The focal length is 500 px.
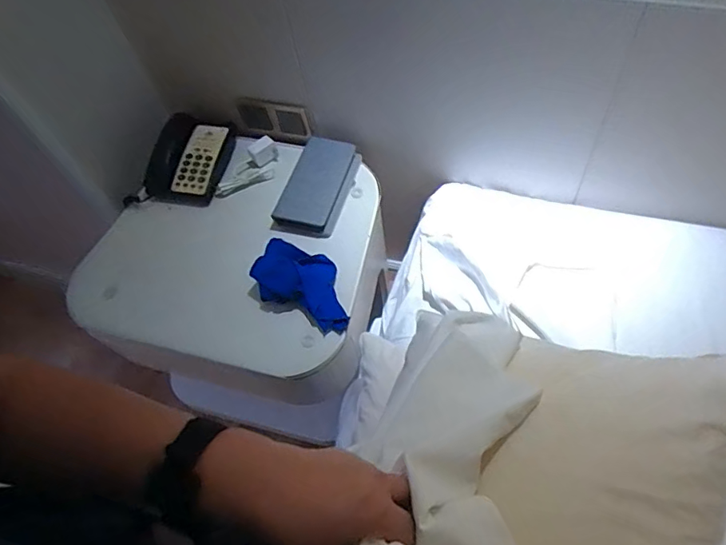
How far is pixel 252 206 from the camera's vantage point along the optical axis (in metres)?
1.108

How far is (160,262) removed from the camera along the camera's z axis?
1093 millimetres

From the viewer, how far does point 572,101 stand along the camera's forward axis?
3.143 feet

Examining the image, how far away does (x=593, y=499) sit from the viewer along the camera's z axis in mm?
424

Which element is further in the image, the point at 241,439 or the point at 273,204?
the point at 273,204

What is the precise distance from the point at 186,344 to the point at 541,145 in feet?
2.873

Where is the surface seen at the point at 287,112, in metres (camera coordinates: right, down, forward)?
(-0.173, -0.373, 1.172)

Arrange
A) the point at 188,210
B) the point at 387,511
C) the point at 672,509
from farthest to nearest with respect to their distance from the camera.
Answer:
the point at 188,210 → the point at 672,509 → the point at 387,511

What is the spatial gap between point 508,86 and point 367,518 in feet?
3.073

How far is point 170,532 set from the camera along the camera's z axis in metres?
0.379

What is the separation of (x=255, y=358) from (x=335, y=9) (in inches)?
25.81

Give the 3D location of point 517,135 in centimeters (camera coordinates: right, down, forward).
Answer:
(36.3, -32.2, 114.5)

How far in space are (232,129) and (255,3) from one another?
33.2cm

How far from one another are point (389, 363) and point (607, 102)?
2.075ft

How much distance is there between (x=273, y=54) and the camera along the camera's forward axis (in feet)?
3.465

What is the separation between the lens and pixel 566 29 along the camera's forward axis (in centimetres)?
81.7

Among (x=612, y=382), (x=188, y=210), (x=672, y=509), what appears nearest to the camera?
(x=672, y=509)

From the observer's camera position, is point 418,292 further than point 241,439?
Yes

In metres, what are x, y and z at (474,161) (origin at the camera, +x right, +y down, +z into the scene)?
(0.288, -0.286, 1.258)

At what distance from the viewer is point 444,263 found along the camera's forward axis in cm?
103.3

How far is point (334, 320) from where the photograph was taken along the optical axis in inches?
36.69

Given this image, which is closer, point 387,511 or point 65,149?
point 387,511

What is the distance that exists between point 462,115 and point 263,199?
50.0cm
